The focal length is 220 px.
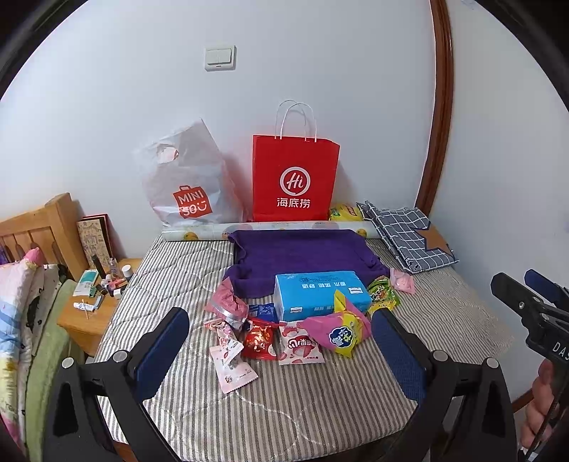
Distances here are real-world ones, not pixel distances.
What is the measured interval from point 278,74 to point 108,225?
2.692 ft

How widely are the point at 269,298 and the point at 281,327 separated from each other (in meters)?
0.095

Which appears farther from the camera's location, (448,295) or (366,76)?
(366,76)

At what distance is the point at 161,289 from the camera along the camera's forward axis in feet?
1.326

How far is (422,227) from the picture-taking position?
65.4 centimetres

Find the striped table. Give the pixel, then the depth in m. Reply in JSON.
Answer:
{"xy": [285, 409], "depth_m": 0.229}

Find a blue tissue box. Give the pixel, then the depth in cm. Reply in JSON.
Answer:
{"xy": [320, 294], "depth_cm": 34.5}

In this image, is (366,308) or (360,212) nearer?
(366,308)

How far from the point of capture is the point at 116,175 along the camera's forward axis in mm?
576

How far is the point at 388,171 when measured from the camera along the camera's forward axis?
71.4 cm

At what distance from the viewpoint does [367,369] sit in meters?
0.281

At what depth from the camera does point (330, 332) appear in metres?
0.284

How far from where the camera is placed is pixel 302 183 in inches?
23.34

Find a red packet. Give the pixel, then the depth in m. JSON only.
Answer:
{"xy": [259, 343], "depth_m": 0.298}

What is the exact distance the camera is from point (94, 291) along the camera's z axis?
56.7cm

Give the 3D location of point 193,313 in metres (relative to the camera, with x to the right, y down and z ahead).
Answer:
(-0.157, 0.121, 0.361)

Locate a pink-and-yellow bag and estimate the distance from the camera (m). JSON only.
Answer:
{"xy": [340, 332], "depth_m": 0.280}

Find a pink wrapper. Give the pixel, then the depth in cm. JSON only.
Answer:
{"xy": [231, 371], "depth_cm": 25.7}

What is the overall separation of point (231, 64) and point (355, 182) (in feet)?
1.875

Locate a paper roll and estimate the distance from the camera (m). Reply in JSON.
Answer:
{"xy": [270, 227], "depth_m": 0.586}

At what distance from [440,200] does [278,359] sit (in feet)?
2.722

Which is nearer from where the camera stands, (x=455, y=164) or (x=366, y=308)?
(x=366, y=308)

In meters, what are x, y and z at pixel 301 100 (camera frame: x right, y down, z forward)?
(0.062, -0.441, 0.550)
